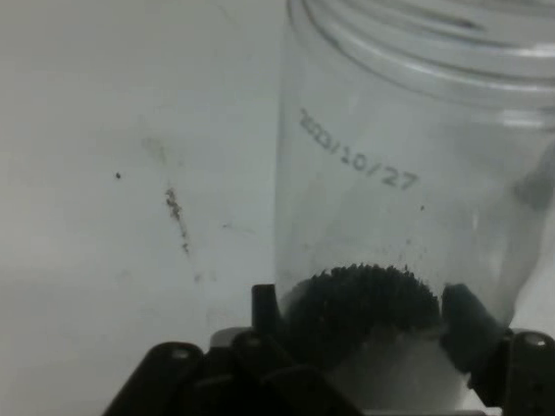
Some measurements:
Looking at pixel (x=235, y=99) and pixel (x=550, y=295), the camera sits closer to pixel (x=550, y=295).
Between pixel (x=129, y=276) and pixel (x=12, y=329), the distance is 4.8 centimeters.
Measured from the camera, the closer of pixel (x=41, y=241) and pixel (x=53, y=118) is pixel (x=41, y=241).
distance from pixel (x=41, y=241) to pixel (x=550, y=295) is roughly 22.5 centimeters
Along the optical axis, pixel (x=175, y=243) is offset behind pixel (x=12, y=329) by 3.8 centimeters.
In camera coordinates, pixel (x=129, y=276) has a depth of 25.8 centimeters.
